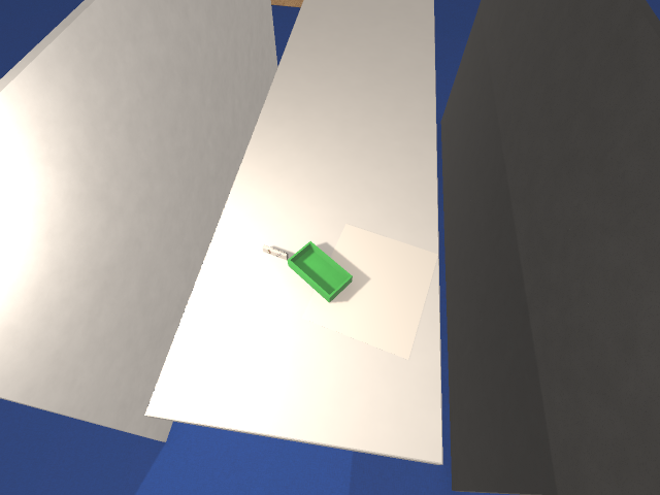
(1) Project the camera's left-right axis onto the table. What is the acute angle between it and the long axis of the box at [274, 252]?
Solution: Roughly 22 degrees
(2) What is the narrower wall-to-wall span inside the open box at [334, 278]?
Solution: Roughly 60 mm
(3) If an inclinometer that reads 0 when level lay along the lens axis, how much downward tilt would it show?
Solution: Roughly 57 degrees
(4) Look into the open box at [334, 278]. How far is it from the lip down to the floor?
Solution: Roughly 21 mm
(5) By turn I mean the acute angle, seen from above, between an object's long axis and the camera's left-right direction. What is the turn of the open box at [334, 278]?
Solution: Roughly 44 degrees
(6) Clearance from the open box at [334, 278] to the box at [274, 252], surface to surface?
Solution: Roughly 12 mm
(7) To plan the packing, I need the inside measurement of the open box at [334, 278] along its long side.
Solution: Roughly 118 mm
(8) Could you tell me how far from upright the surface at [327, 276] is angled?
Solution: Roughly 90 degrees
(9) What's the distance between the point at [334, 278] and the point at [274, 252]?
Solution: Roughly 144 mm
